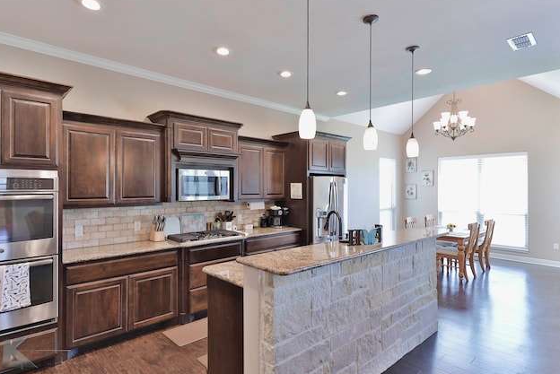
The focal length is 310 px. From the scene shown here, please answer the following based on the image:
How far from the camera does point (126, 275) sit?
3.09 m

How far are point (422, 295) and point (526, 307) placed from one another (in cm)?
205

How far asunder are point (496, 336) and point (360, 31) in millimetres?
3395

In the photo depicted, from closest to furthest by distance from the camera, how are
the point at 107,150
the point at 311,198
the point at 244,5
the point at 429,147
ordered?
1. the point at 244,5
2. the point at 107,150
3. the point at 311,198
4. the point at 429,147

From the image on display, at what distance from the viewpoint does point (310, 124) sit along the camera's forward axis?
2.34 metres

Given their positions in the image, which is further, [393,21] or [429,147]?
[429,147]

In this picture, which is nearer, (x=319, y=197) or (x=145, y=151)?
(x=145, y=151)

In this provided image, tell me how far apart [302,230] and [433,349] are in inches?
92.1

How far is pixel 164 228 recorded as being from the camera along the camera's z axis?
3808 millimetres

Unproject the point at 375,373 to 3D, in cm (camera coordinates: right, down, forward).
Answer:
(79, 155, 257)

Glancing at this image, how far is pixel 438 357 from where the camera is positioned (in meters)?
2.86

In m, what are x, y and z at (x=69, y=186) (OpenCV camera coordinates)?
(-2.05, -0.01, 2.99)

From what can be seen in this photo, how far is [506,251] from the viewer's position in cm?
686

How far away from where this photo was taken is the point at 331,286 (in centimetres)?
222

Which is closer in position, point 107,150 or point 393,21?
point 393,21

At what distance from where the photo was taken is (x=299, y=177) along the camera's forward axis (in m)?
4.87

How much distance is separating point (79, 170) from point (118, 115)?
34.2 inches

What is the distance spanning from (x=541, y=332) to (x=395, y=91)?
3.41 m

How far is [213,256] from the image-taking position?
373 cm

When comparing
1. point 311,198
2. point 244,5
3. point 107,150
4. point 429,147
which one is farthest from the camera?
point 429,147

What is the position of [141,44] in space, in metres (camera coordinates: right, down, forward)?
(-1.37, -1.41, 3.03)

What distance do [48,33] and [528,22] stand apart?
4233 millimetres

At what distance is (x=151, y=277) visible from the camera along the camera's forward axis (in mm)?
3250
